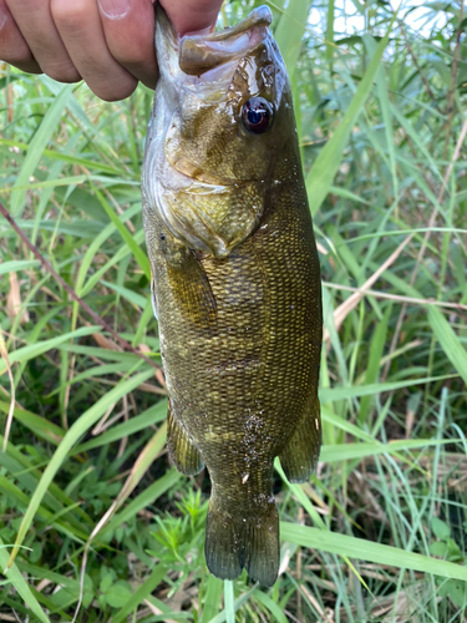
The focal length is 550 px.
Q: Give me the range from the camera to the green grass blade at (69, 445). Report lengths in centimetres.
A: 38.6
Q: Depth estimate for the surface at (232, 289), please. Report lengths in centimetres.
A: 30.6
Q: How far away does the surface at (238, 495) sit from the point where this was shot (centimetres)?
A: 34.7
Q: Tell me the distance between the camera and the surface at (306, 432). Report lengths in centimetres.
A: 34.6
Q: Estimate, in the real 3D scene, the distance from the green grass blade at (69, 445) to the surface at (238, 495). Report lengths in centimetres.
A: 12.6
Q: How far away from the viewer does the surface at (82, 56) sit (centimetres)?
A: 30.3
